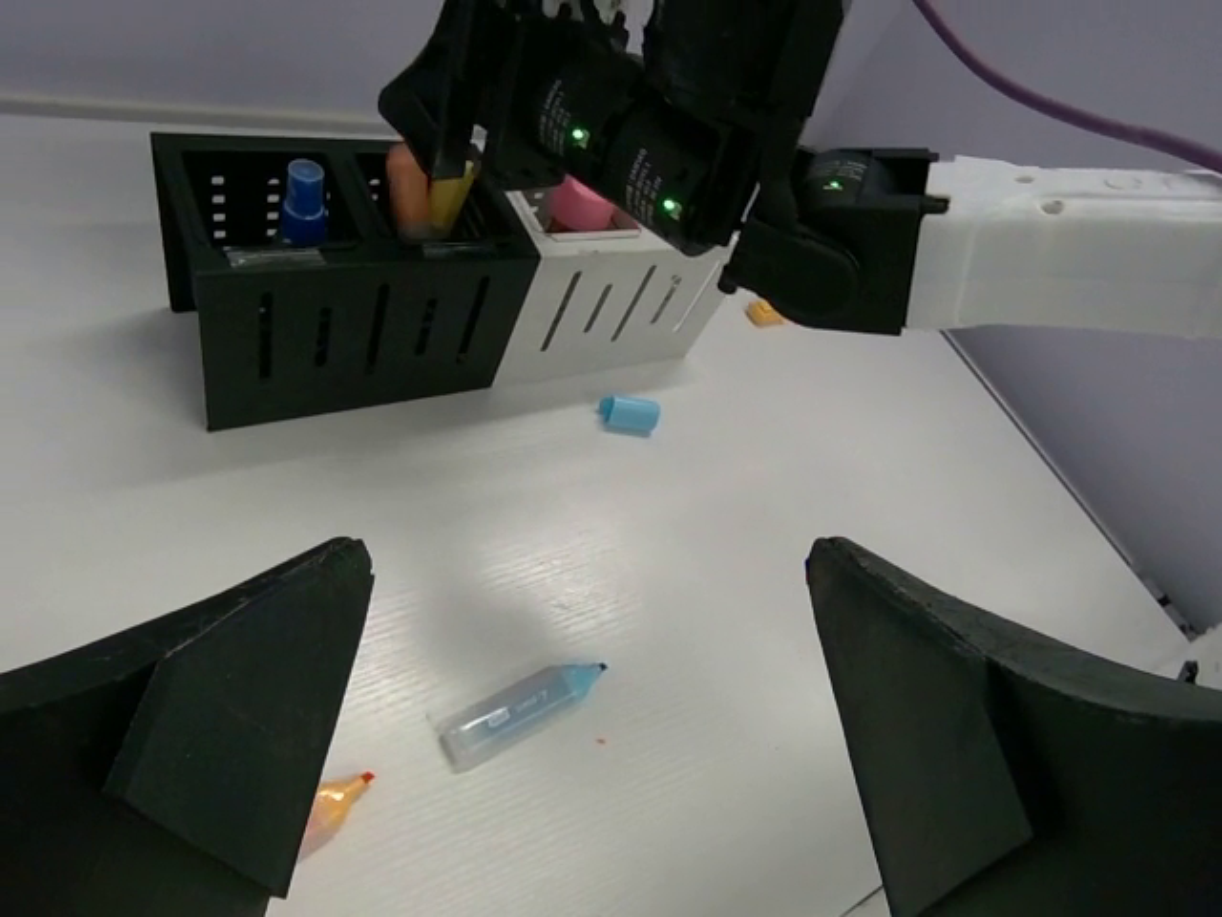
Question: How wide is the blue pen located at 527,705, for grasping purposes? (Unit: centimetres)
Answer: 2.7 centimetres

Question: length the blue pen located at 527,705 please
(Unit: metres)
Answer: 0.101 metres

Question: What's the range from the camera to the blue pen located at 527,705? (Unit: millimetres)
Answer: 409 millimetres

